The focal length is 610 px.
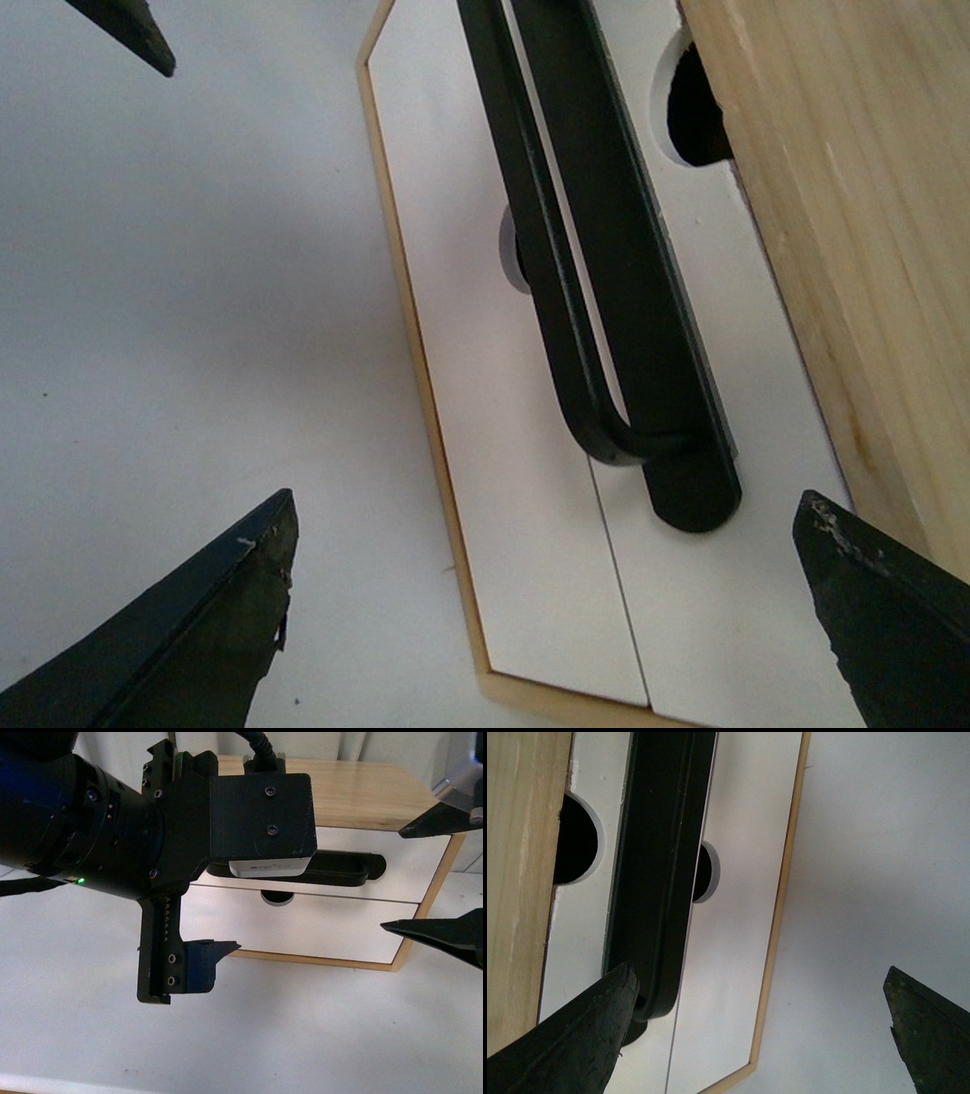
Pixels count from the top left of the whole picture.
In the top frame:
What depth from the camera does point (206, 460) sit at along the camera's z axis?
0.25 meters

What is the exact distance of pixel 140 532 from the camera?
23.0 centimetres

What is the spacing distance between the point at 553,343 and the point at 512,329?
0.254 feet

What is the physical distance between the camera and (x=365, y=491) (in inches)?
10.95

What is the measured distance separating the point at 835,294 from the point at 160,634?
5.34 inches

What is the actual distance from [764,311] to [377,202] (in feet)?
0.79

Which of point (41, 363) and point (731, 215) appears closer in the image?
point (731, 215)

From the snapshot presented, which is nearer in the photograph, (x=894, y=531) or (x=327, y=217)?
(x=894, y=531)

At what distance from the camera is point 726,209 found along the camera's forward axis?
14.8cm

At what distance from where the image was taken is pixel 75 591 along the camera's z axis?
21.5cm

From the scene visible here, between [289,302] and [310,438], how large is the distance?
67mm

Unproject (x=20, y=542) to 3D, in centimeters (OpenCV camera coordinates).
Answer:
(-16.5, 6.1, 21.3)

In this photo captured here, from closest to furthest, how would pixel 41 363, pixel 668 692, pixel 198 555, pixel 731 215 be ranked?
pixel 198 555, pixel 731 215, pixel 668 692, pixel 41 363

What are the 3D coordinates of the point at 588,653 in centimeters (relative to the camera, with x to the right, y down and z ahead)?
(3.5, 9.6, 20.4)

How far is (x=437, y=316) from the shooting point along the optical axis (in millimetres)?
285

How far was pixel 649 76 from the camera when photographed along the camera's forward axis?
16.4 cm

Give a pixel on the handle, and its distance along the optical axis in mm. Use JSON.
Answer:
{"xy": [606, 258], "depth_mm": 165}

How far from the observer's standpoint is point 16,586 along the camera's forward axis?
8.20 inches
